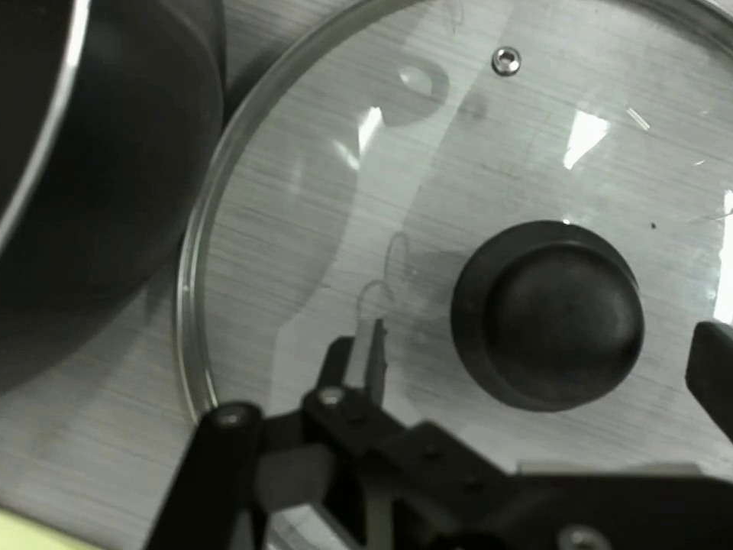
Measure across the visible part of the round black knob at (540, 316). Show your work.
Physical size ≈ 6.0 cm
Endpoints: (453, 335), (638, 296)
Size in pixels = √((638 − 453)² + (335 − 296)²) = 189 px
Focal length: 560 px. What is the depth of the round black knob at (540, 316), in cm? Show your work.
Depth = focal length × physical size ÷ size in pixels = 560 × 6.0 ÷ 189 = 17.8 cm
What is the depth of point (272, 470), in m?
0.108
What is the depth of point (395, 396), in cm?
21.1
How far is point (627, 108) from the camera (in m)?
0.207
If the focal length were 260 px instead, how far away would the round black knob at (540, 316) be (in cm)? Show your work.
Depth = focal length × physical size ÷ size in pixels = 260 × 6.0 ÷ 189 = 8.3 cm
